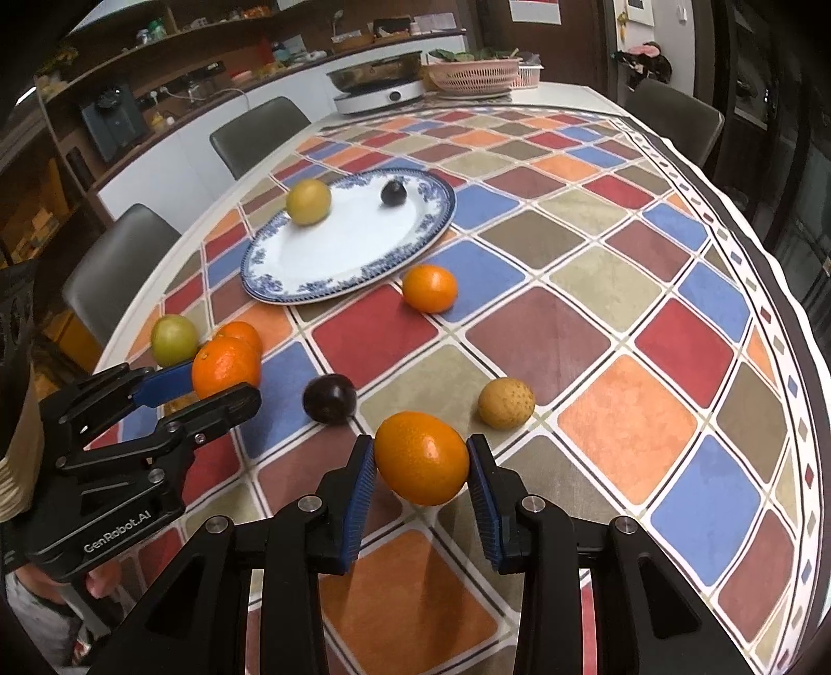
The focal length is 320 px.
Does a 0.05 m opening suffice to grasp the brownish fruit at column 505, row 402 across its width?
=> yes
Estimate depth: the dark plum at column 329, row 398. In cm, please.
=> 15.9 cm
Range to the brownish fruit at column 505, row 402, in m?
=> 0.140 m
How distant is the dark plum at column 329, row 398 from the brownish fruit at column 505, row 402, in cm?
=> 8.7 cm
